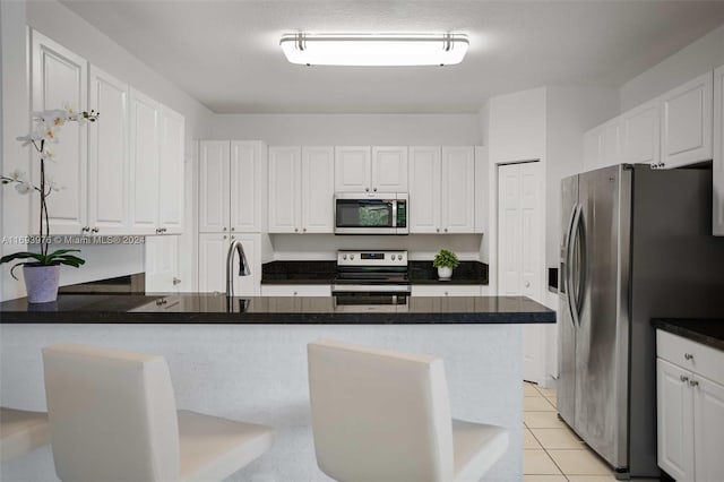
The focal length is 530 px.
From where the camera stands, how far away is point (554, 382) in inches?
170

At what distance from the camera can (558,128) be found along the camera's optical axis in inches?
171

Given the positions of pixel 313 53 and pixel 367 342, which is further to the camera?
pixel 313 53

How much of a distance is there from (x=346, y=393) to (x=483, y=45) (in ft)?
9.00

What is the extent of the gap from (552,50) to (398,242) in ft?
7.97

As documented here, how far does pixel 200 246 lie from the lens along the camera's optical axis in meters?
4.80

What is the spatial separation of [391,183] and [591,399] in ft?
8.73

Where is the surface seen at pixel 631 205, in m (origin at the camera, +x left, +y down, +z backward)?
(-1.39, -0.18, -2.71)

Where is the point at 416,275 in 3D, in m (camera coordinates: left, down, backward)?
(-0.55, 0.35, -5.29)

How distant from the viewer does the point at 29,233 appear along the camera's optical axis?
1966 mm

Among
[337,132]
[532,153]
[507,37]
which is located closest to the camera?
[507,37]

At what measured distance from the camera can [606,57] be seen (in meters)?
3.62

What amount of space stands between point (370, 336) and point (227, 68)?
2772mm

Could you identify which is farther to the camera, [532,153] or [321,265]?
[321,265]

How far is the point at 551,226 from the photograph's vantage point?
4.30 meters

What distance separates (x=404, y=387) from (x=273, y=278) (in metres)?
4.01

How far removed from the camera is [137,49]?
11.5 feet

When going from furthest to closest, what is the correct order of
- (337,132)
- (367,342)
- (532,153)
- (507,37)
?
(337,132) > (532,153) > (507,37) > (367,342)

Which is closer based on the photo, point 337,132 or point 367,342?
point 367,342

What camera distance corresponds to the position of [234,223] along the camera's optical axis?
481 cm

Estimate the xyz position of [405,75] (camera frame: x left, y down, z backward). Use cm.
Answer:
(-33, -126, -399)

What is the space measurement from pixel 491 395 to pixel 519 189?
2.97m

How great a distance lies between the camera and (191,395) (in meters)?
1.88
